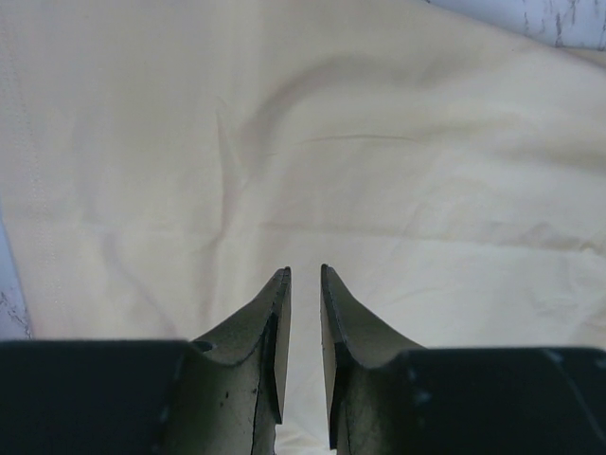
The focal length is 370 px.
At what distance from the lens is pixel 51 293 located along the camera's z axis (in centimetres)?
21.7

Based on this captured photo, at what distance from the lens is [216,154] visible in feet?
0.65

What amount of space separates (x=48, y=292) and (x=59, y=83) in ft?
0.40

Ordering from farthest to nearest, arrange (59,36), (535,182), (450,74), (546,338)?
(546,338) → (535,182) → (450,74) → (59,36)

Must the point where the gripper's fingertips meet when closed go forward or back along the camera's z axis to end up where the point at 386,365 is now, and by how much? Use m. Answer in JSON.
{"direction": "back", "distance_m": 0.109}

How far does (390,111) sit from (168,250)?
0.487 feet

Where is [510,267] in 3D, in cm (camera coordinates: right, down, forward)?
(14.6, 2.8, 26.6)

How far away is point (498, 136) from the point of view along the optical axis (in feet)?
0.72

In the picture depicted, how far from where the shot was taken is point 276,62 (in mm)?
183

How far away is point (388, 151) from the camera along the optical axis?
21.4cm

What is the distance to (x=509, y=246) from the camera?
258 millimetres

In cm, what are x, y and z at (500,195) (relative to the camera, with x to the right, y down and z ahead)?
(12.5, -2.1, 24.0)

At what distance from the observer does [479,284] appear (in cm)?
26.9

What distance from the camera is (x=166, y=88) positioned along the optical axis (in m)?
0.18

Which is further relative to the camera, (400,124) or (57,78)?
(400,124)

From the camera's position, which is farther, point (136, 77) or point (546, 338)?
point (546, 338)

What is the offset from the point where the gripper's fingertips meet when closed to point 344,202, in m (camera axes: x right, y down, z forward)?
(0.023, -0.034, 0.074)

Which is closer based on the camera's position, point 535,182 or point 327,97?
point 327,97

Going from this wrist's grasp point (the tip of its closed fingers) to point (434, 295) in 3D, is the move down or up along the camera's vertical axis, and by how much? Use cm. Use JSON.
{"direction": "down", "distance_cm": 2.9}

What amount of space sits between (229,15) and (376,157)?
0.10 metres

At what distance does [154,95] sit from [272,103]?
0.189ft

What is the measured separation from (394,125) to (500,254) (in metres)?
0.13

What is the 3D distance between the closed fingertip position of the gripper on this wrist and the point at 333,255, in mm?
89

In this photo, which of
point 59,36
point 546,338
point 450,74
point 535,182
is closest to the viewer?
point 59,36

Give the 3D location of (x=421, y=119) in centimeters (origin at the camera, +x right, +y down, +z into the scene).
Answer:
(6.4, -6.1, 20.8)

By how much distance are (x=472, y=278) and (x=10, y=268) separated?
29.3 centimetres

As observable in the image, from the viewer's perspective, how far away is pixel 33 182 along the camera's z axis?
18.9 cm
